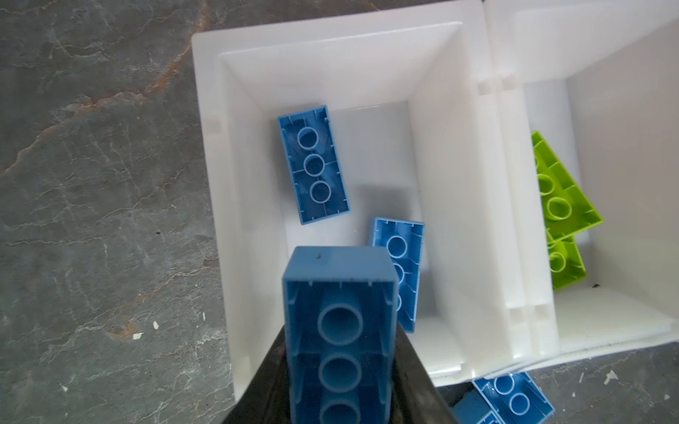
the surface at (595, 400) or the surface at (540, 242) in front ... the surface at (540, 242)
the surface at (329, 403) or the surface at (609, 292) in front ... the surface at (329, 403)
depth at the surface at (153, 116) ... 0.17 m
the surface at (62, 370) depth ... 0.18 m
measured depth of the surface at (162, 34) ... 0.17 m
